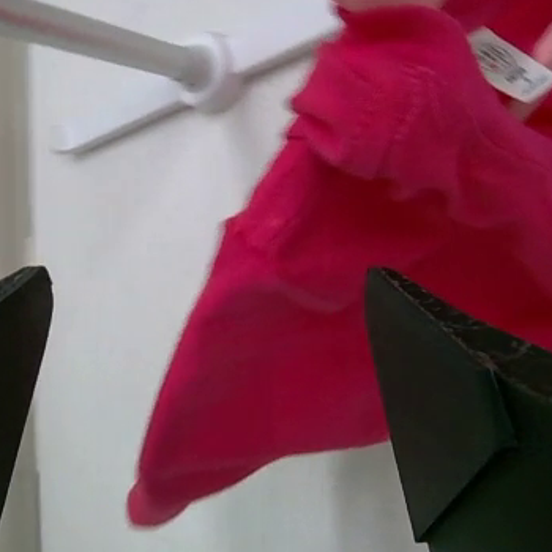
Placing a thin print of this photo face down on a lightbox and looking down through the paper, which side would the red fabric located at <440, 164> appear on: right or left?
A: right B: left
B
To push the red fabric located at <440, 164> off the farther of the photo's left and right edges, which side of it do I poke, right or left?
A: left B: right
B
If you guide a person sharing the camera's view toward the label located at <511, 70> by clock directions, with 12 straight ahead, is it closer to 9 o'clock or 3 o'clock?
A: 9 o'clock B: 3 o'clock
B
